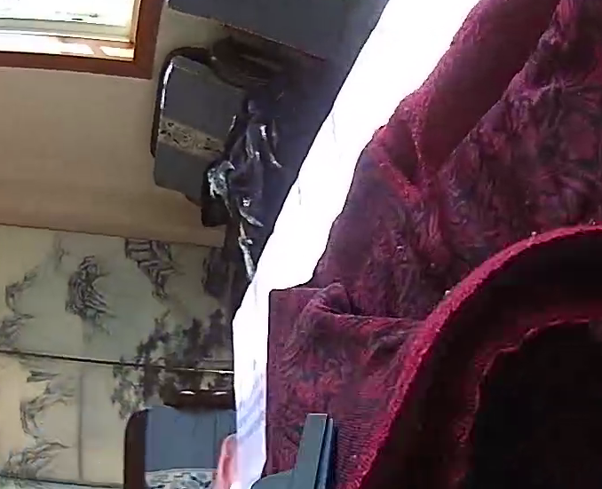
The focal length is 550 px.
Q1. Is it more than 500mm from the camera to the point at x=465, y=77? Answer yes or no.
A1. no

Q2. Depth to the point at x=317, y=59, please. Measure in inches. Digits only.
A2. 52.7

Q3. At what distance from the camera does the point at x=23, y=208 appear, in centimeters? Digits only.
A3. 200.9

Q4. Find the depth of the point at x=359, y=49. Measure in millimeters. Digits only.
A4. 1213

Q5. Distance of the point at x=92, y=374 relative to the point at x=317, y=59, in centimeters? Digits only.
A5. 141.1

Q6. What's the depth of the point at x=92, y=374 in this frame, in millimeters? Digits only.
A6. 1961

